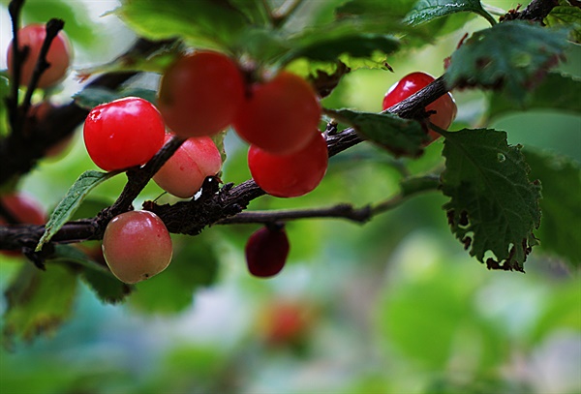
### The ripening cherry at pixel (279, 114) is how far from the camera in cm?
Its depth is about 13.8 cm.

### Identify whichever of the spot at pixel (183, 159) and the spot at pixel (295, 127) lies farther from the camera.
The farther one is the spot at pixel (183, 159).

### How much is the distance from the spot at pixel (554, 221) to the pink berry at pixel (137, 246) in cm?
Around 12.1 cm.

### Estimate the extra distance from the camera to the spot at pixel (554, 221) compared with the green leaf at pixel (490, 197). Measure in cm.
5.9 cm farther.

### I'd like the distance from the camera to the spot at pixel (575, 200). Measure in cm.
It's 24.0 cm away.

